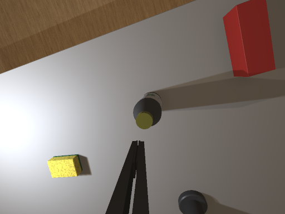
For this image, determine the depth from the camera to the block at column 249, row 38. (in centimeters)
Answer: It's roughly 30.3 cm from the lens.
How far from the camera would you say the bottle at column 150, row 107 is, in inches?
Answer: 11.0 in.
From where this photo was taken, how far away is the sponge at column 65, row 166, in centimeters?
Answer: Roughly 47.8 cm.
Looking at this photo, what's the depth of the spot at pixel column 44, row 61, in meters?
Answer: Roughly 0.444 m from the viewpoint.
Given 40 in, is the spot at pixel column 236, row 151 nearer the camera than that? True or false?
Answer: True.
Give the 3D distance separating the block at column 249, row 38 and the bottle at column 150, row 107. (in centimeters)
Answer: I get 25.5 cm.
